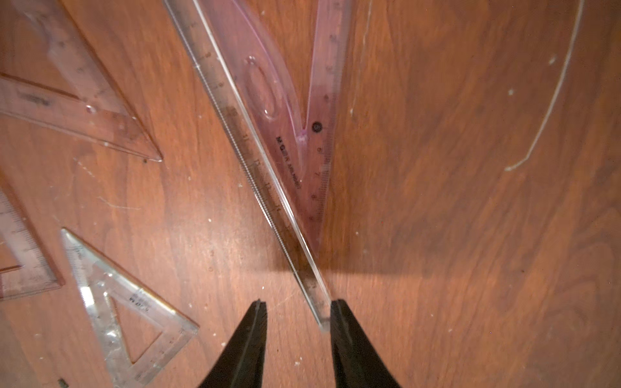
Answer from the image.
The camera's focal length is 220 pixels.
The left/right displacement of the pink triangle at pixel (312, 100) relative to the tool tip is 0.3 cm to the right.
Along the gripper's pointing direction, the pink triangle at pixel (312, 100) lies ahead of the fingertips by 3.1 cm.
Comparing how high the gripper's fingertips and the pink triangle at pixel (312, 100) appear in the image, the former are lower.
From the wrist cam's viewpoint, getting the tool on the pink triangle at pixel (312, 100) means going up.
